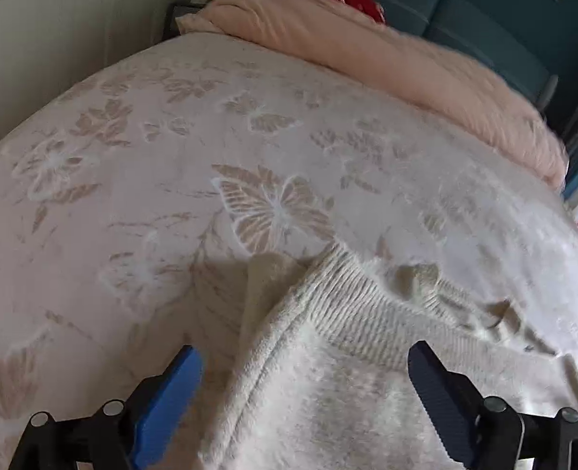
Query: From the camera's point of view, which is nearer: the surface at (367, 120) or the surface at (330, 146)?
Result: For the surface at (367, 120) versus the surface at (330, 146), closer to the camera is the surface at (330, 146).
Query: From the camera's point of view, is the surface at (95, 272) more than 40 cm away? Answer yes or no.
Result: No
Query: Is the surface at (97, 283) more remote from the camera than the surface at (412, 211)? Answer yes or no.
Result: No
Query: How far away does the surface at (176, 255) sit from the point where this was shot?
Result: Relative to the camera, the surface at (176, 255) sits at a depth of 24 cm.
